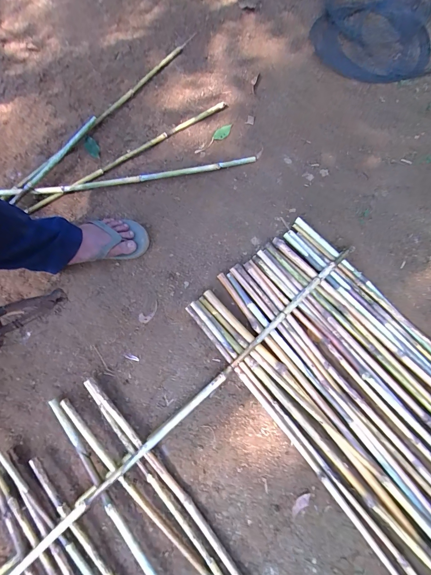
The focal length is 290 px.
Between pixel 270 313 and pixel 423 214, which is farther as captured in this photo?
pixel 423 214

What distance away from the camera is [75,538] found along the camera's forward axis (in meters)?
0.605

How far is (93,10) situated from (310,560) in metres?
1.765

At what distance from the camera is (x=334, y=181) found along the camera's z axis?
0.776 meters

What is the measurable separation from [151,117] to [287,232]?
55.8 cm

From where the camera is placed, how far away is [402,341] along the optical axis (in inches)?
26.19

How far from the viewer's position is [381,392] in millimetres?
637

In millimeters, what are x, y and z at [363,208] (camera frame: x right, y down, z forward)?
(402, -214, 765)

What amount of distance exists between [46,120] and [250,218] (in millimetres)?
691

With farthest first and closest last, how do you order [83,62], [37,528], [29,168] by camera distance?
1. [83,62]
2. [29,168]
3. [37,528]

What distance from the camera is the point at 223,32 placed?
3.247 ft

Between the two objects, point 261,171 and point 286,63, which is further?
point 286,63

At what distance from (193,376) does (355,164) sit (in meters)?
0.716

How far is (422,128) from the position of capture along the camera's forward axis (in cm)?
80.1

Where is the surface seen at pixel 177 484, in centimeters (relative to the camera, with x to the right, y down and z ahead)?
(-7.9, 41.3, 62.1)

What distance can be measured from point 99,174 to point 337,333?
761 mm

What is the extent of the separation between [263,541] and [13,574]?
0.480 m

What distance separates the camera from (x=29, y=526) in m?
0.608

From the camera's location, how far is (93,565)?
59.6 centimetres

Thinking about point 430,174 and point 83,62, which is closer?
point 430,174

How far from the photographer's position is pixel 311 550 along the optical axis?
23.73 inches

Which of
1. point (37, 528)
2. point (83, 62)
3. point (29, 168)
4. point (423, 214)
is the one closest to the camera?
point (37, 528)

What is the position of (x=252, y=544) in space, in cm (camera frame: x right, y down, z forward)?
(7.8, 53.2, 60.9)
